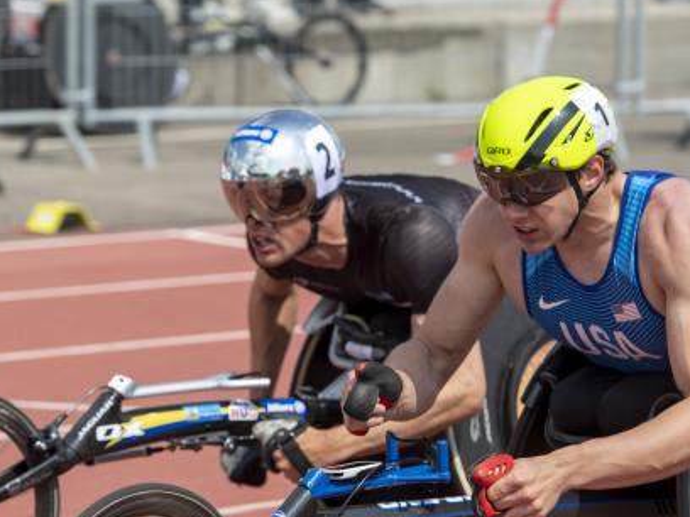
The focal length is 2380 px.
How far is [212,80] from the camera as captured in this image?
56.4 ft

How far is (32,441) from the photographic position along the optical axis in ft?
21.5

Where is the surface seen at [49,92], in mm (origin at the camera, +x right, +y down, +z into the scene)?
(-2029, -1146, 16330)

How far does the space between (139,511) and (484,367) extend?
1.76 m

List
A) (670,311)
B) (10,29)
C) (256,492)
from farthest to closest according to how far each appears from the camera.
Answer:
(10,29), (256,492), (670,311)

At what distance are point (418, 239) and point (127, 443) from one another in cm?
103

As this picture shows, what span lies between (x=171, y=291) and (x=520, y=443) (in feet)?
21.1

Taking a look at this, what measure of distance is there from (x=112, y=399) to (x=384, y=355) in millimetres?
938

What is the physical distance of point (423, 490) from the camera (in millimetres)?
5936

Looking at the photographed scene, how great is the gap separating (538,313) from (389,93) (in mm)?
12567

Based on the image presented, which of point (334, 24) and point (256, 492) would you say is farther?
point (334, 24)

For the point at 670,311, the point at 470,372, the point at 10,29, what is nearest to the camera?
the point at 670,311

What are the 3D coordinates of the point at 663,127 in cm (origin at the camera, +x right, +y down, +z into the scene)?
(246, -101, 1848)

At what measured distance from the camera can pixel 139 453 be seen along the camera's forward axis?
6.67 metres

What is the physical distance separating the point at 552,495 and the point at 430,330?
79 cm

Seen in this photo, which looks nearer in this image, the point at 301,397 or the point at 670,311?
the point at 670,311

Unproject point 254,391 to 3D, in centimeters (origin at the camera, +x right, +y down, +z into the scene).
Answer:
(-28, 40, 726)

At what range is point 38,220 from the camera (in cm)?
1399

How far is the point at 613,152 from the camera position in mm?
5710

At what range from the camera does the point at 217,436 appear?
6.65 meters

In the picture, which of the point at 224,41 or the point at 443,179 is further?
the point at 224,41

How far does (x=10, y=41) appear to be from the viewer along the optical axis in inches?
638

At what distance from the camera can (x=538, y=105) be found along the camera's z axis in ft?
18.3
